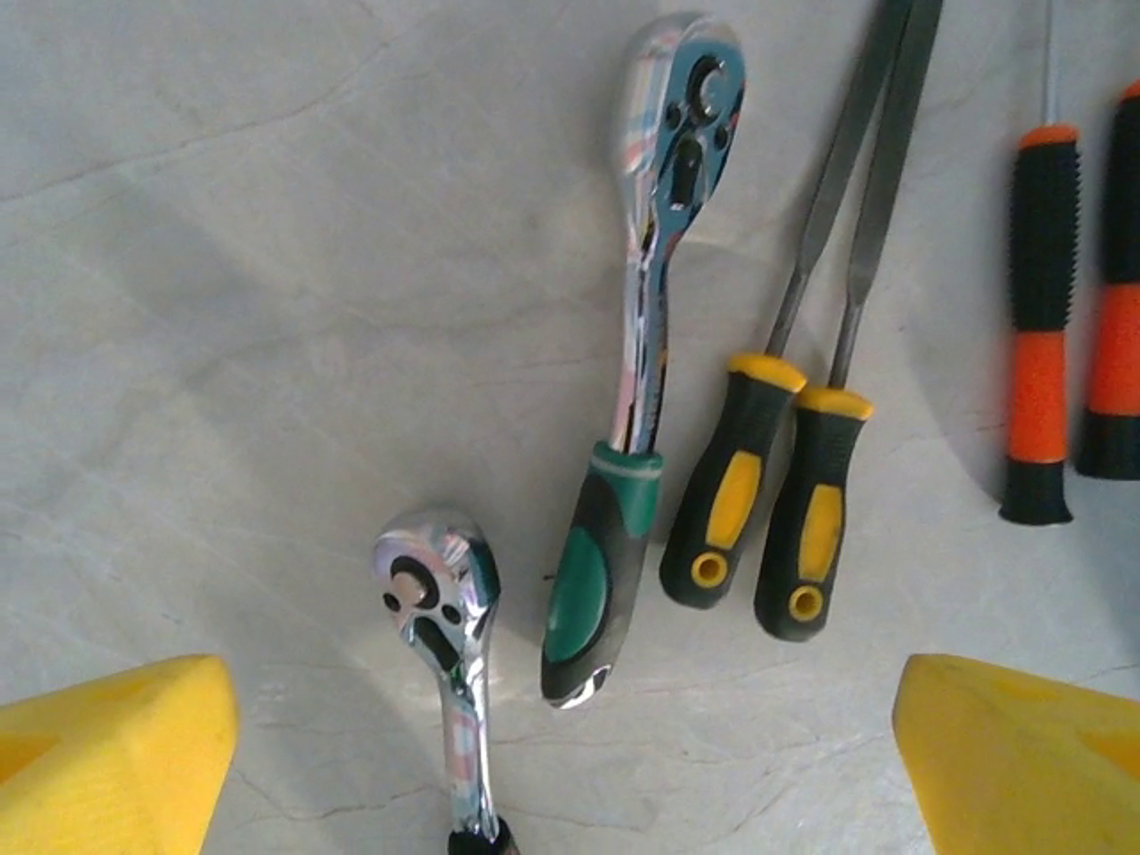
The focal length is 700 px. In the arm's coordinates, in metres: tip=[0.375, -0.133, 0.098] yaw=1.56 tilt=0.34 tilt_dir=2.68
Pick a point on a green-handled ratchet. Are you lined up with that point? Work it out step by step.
Green-handled ratchet: pixel (638, 357)
Spot straight below the gripper: (514, 528)
Gap right in the picture: about 0.027 m
Gap up in the picture: about 0.041 m
Picture right, in the arm's axes = (cos(yaw), sin(yaw)) = (cos(1.56), sin(1.56)) = (0.011, 1.000)
Picture up, in the arm's axes = (-sin(yaw), cos(yaw)) = (-1.000, 0.011)
Move = gap right * picture right + gap up * picture up = 0.027 * (0.011, 1.000) + 0.041 * (-1.000, 0.011) = (-0.041, 0.027) m
Goal = tip + move = (0.375, -0.133) + (-0.041, 0.027) = (0.334, -0.106) m
Distance to move = sqrt((-0.041)^2 + 0.027^2) = 0.049 m
Lined up (within 0.02 m)? 0.049 >= 0.02, so no
